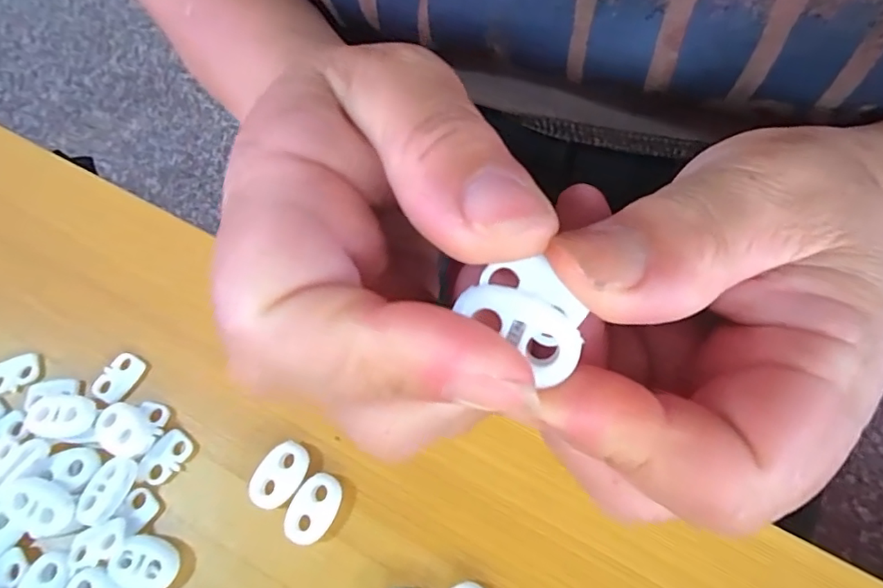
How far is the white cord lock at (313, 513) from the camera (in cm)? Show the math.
Endpoints: (333, 476), (293, 543)
Real size ≈ 2.7 cm
Size in pixels = √((333 - 293)² + (543 - 476)²) = 78 px
Focal length ≈ 530 px
Depth = focal length × real size / size in pixels = 530 × 2.7 / 78 = 18.3 cm
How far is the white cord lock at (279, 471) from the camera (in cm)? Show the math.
Endpoints: (301, 444), (256, 506)
Real size ≈ 2.7 cm
Size in pixels = √((301 - 256)² + (506 - 444)²) = 77 px
Depth = focal length × real size / size in pixels = 530 × 2.7 / 77 = 18.6 cm
